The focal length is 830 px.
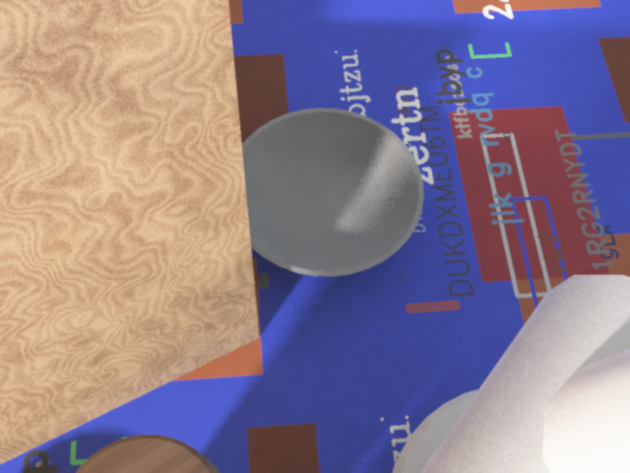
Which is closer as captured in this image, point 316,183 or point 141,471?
point 141,471

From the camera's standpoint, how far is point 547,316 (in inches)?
12.60

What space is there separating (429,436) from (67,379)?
7.04 inches

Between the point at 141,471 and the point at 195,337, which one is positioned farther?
the point at 195,337

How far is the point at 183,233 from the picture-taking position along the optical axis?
337 millimetres

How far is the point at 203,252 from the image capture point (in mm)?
359

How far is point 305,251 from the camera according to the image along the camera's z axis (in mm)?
497

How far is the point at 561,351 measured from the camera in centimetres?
29.9

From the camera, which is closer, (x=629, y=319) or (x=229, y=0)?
(x=629, y=319)

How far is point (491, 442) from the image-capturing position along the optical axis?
285 mm

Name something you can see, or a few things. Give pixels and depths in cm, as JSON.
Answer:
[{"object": "bowl", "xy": [329, 191], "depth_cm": 51.8}]

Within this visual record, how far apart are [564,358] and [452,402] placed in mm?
138

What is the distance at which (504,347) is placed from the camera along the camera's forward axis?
475mm

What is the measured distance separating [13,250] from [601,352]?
0.686 feet

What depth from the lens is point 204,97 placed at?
27.3cm

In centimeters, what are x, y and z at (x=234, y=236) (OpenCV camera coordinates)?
(-3.5, 0.0, 36.1)

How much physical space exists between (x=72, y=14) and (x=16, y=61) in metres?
0.020

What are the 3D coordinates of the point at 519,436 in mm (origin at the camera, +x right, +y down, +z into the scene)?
(69, 67, 279)
